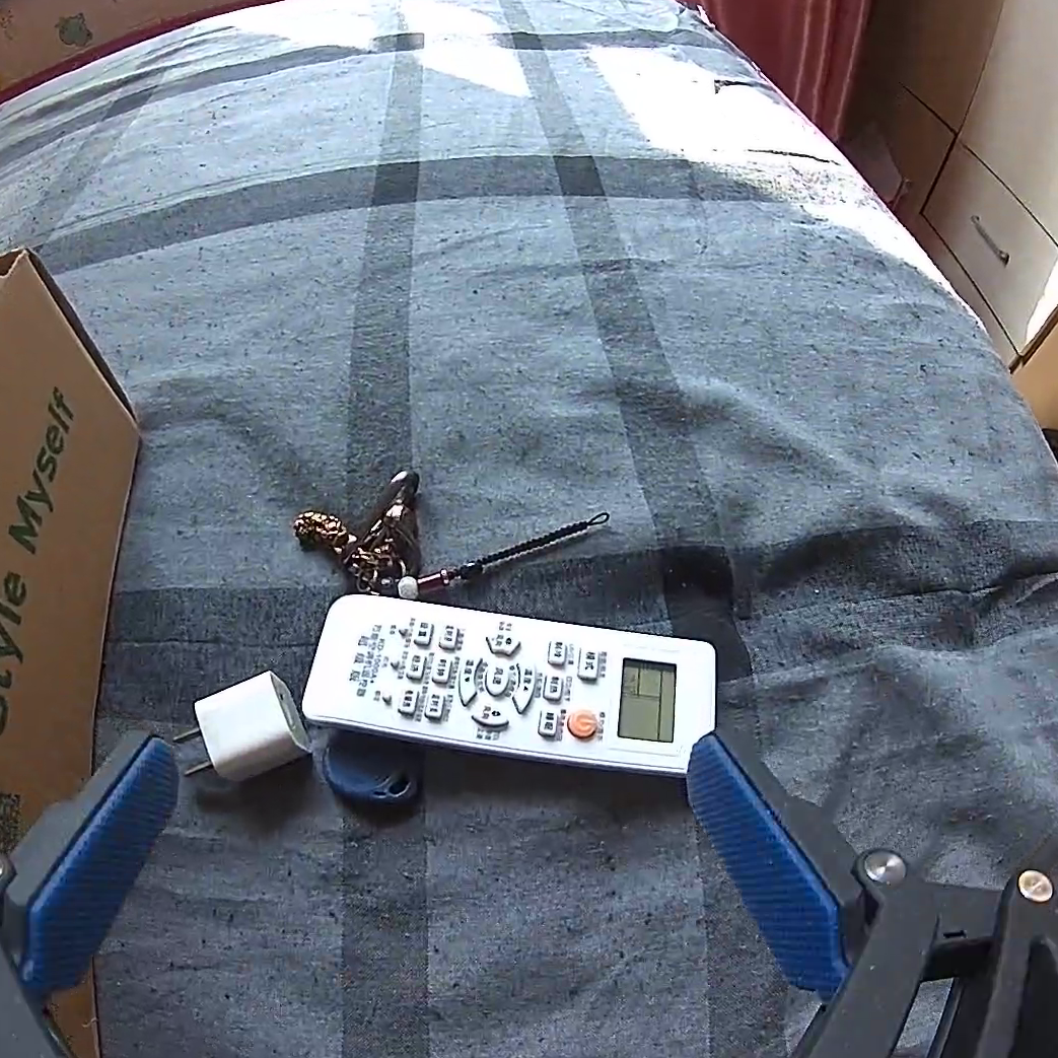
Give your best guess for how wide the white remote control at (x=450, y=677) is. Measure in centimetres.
Somewhere near 4.5 cm.
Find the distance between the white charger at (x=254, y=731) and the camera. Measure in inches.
The depth is 7.3 in.
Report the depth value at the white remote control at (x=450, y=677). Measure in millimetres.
Estimated at 196 mm.
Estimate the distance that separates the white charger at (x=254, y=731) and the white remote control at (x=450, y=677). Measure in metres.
About 0.065 m.
